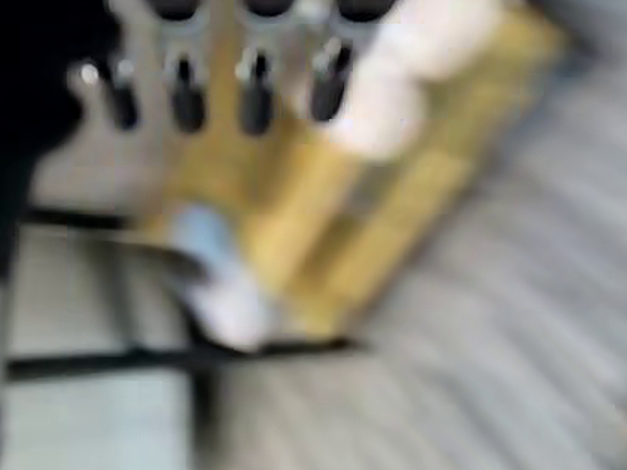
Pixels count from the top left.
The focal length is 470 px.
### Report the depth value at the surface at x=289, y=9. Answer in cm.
9.8 centimeters

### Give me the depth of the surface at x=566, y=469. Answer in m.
0.750 meters

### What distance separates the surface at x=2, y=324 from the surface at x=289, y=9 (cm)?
11.4 centimeters

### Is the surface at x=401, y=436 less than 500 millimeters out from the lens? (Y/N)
N

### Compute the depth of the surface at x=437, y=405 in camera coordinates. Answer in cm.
87.7 centimeters

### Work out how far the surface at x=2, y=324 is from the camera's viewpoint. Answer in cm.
12.3 centimeters

